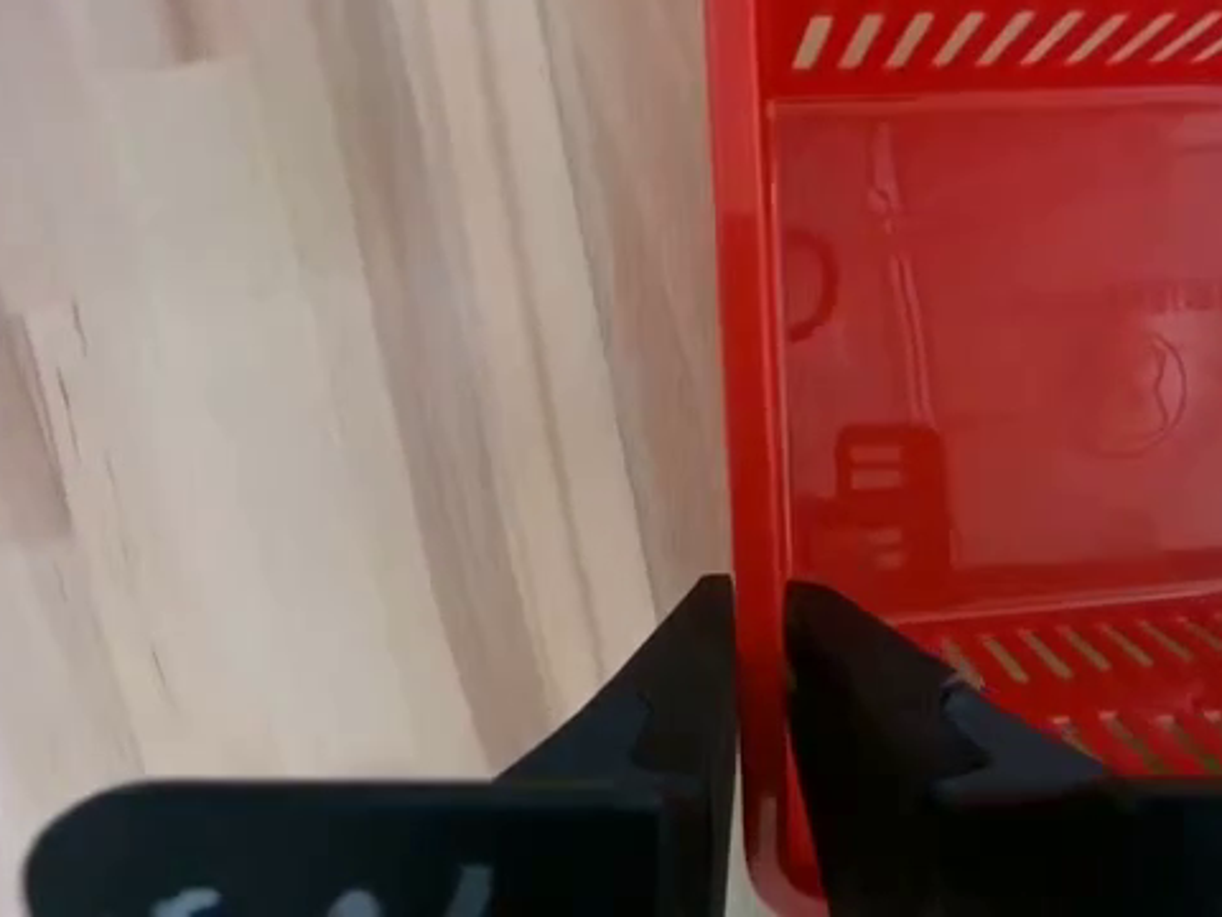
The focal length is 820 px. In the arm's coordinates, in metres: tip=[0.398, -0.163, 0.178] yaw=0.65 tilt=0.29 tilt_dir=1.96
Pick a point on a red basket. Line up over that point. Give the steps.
Red basket: at (1111, 220)
Where the gripper would land: (678, 474)
Offset right in the picture ≈ 0.120 m
Offset up in the picture ≈ 0.078 m
Picture right, in the arm's axes = (cos(yaw), sin(yaw)) = (cos(0.65), sin(0.65)) = (0.796, 0.605)
Picture up, in the arm's axes = (-sin(yaw), cos(yaw)) = (-0.605, 0.796)
Move = offset right * picture right + offset up * picture up = 0.120 * (0.796, 0.605) + 0.078 * (-0.605, 0.796) = (0.048, 0.135) m
Target = tip + move = (0.398, -0.163) + (0.048, 0.135) = (0.446, -0.028) m
Distance to move = sqrt(0.048^2 + 0.135^2) = 0.143 m
Lined up to begin with (within 0.02 m)? 0.143 >= 0.02, so no
